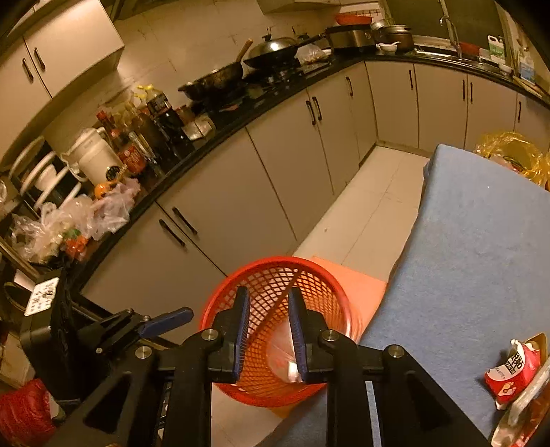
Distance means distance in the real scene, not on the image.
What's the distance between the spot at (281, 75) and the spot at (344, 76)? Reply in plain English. About 16.1 inches, straight-line.
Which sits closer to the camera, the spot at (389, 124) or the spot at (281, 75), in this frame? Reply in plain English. Closer: the spot at (281, 75)
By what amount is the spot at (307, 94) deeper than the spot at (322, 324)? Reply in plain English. 30.4 inches, approximately.
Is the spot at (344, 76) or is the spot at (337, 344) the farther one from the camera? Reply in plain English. The spot at (344, 76), I'd say.
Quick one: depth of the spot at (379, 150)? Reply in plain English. It's 61.7 inches away.
